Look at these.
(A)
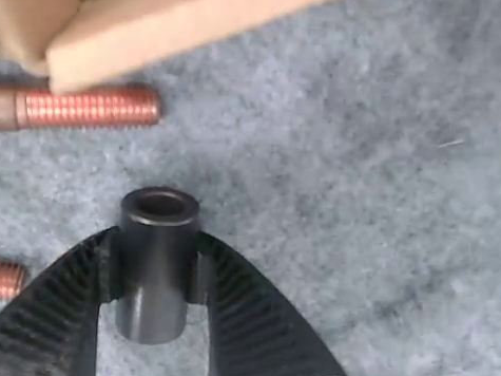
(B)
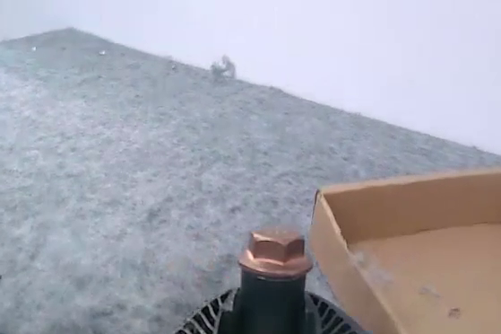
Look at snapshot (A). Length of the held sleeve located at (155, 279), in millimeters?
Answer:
I'd put the held sleeve located at (155, 279) at 38 mm.
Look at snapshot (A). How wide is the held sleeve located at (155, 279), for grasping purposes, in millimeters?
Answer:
Around 21 mm across.
